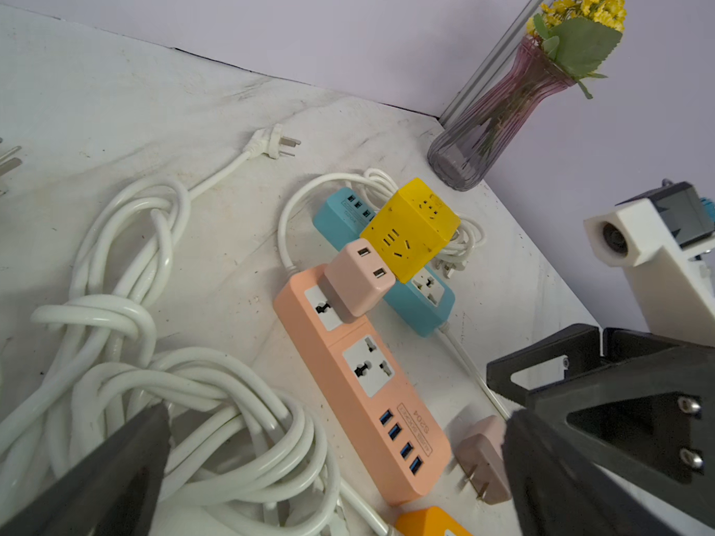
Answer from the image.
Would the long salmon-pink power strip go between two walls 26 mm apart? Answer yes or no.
no
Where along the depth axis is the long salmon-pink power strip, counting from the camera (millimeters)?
about 243 mm
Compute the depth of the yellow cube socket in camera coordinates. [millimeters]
about 311 mm
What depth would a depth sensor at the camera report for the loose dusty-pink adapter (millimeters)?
about 264 mm
